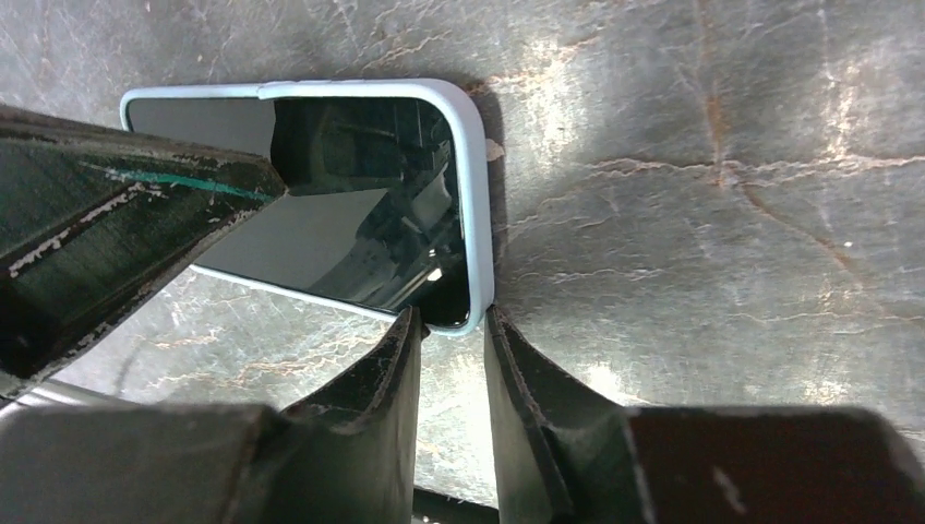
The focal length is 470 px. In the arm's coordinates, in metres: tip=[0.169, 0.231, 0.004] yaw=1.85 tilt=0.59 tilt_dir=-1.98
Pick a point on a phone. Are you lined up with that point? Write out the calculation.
Phone: at (368, 245)
Where the gripper would land: (453, 318)
Gap right in the image ~ -0.031 m
Gap up in the image ~ 0.020 m
Image right, in the arm's axes = (cos(yaw), sin(yaw)) = (cos(1.85), sin(1.85)) = (-0.276, 0.961)
Image up, in the arm's axes = (-sin(yaw), cos(yaw)) = (-0.961, -0.276)
Move = gap right * image right + gap up * image up = -0.031 * (-0.276, 0.961) + 0.020 * (-0.961, -0.276) = (-0.011, -0.035) m
New position = tip + move = (0.169, 0.231) + (-0.011, -0.035) = (0.158, 0.196) m
Distance to move = sqrt((-0.011)**2 + (-0.035)**2) = 0.037 m
Lined up (within 0.02 m)? 0.037 >= 0.02, so no
